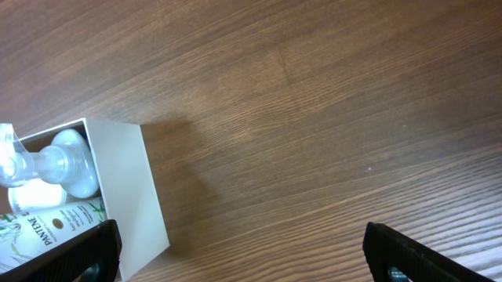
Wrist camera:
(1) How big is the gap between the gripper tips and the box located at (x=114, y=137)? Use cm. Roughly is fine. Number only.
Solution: 28
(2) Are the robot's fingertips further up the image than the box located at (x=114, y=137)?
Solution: no
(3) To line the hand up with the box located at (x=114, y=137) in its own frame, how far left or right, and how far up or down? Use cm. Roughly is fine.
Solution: 17 to the left; 6 down
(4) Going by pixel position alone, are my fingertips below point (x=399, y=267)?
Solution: no
